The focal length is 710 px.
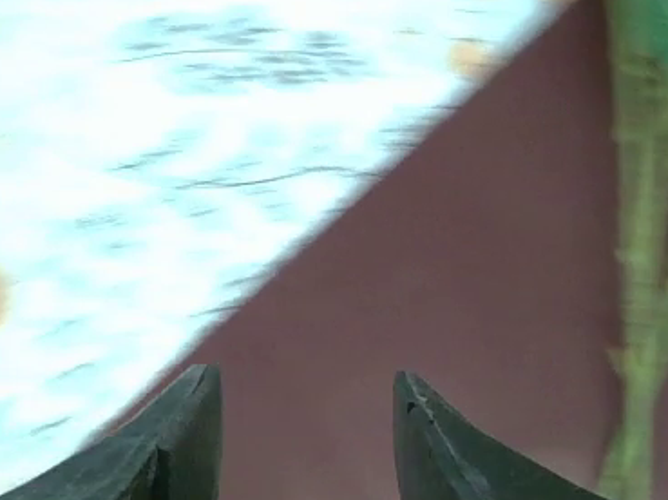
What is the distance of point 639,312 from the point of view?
31.5 centimetres

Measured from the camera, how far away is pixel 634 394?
0.320m

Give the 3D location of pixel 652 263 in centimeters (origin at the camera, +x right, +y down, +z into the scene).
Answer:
(13.7, 0.6, 31.0)

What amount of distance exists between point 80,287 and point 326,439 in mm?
129

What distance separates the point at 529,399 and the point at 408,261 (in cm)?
8.4

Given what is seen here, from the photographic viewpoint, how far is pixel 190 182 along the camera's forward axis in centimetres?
30.3

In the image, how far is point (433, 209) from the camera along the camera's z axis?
307mm

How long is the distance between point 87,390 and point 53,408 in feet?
0.060

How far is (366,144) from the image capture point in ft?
0.997

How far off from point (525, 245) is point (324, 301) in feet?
0.295

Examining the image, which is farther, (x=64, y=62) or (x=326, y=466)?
(x=326, y=466)

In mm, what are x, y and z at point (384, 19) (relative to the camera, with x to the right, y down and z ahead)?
(21, -95, 299)

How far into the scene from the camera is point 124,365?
310 mm

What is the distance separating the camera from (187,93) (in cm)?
29.9

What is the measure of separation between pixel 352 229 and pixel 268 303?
49 millimetres

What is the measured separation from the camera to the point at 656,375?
1.048 ft

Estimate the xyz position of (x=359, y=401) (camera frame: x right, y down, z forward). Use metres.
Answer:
(0.011, 0.068, 0.316)

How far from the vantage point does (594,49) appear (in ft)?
0.992

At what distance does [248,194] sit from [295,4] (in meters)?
0.080
